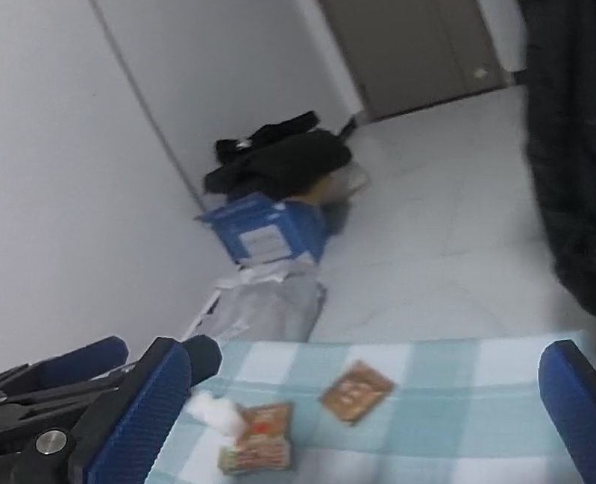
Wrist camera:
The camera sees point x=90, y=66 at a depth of one hundred twenty-three centimetres.
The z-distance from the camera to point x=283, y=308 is one hundred twenty-four centimetres.
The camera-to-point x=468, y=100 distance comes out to two hundred twenty-four centimetres.
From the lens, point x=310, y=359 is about fifty-two centimetres away.
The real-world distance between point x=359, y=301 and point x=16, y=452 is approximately one hundred twenty-one centimetres.
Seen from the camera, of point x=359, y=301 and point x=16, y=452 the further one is point x=359, y=301.
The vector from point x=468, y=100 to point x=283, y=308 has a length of one hundred sixty-six centimetres.
